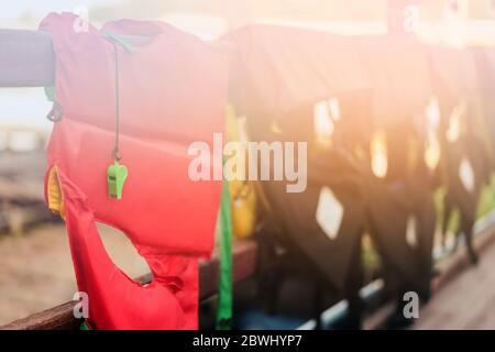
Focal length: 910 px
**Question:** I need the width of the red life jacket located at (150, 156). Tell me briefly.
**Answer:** Best guess: 0.27 m.

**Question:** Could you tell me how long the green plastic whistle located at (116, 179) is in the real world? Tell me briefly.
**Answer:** Somewhere around 0.05 m.

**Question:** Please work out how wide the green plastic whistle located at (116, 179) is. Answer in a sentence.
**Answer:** It's about 0.03 m across.

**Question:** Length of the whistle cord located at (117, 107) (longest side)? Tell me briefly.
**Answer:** About 0.18 m.

